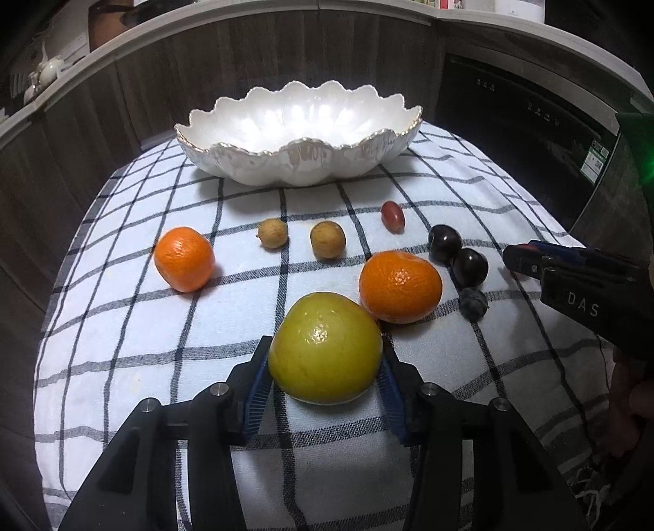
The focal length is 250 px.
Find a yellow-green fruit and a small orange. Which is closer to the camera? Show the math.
Yellow-green fruit: at (325, 349), depth ≈ 8.3 cm
Small orange: at (400, 288), depth ≈ 11.8 cm
Depths: 8.3 < 11.8
Closer: yellow-green fruit
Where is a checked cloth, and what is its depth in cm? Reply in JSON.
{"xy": [123, 340], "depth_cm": 13.2}
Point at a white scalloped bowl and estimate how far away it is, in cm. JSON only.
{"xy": [328, 133], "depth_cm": 31.2}
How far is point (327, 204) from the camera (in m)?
0.215
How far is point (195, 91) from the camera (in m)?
0.492
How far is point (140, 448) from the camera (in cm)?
4.2
